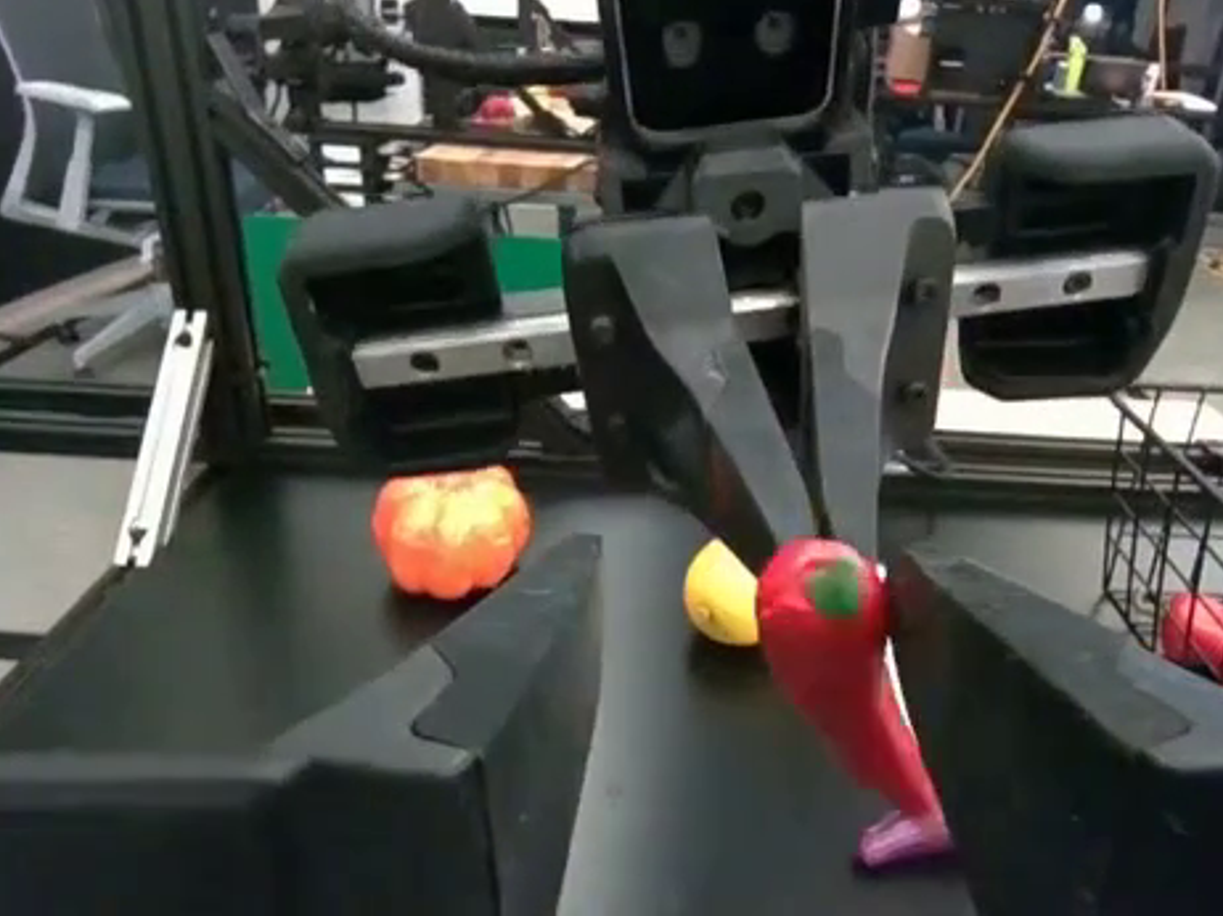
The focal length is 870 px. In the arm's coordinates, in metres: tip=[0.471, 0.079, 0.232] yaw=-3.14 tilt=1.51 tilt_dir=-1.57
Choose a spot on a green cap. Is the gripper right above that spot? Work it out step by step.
Green cap: at (824, 594)
Going straight down, the gripper lands at: (768, 581)
Offset right in the picture: about 0.005 m
Offset up in the picture: about -0.009 m
Picture right, in the arm's axes = (cos(yaw), sin(yaw)) = (cos(-3.14), sin(-3.14)) = (-1.000, -0.002)
Picture up, in the arm's axes = (-sin(yaw), cos(yaw)) = (0.002, -1.000)
Move = offset right * picture right + offset up * picture up = 0.005 * (-1.000, -0.002) + (-0.009) * (0.002, -1.000) = (-0.005, 0.009) m
Target = tip + move = (0.471, 0.079) + (-0.005, 0.009) = (0.466, 0.088) m
Length of the move = sqrt((-0.005)^2 + 0.009^2) = 0.010 m
Lined up (within 0.02 m)? 0.010 < 0.02, so yes
